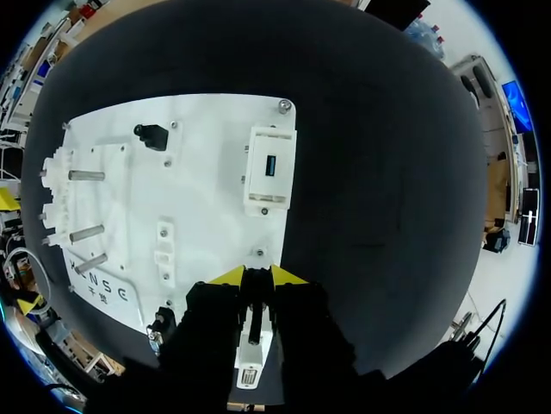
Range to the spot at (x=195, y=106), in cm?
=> 12.3 centimetres
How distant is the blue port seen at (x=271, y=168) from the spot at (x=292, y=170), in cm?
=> 1.2 centimetres
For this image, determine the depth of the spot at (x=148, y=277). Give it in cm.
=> 13.1 centimetres
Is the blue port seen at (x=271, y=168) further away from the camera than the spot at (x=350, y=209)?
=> no
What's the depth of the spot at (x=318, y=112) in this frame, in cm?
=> 13.1 centimetres
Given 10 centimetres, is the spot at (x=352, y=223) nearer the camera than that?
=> no
